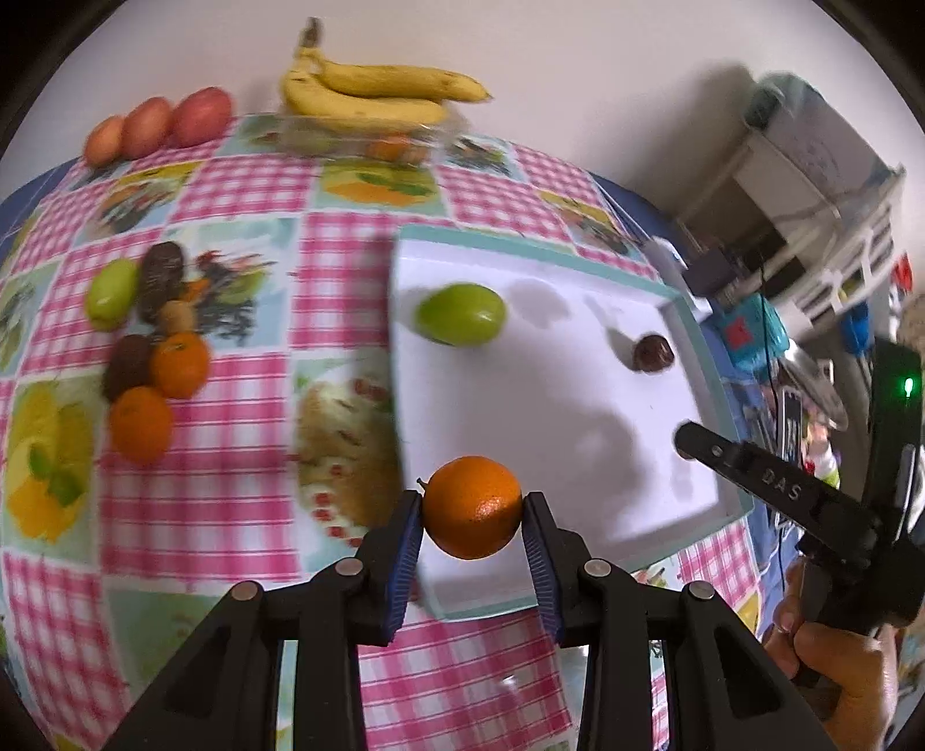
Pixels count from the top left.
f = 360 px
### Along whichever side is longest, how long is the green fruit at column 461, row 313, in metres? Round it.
Approx. 0.05 metres

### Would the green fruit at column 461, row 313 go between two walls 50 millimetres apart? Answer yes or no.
Yes

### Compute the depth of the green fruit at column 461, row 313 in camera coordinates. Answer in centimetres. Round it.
Approx. 19 centimetres

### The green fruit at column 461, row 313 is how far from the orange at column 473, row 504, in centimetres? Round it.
Approx. 12 centimetres

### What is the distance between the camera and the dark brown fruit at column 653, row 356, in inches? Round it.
Approx. 10 inches

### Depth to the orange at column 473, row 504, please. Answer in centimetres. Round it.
Approx. 10 centimetres

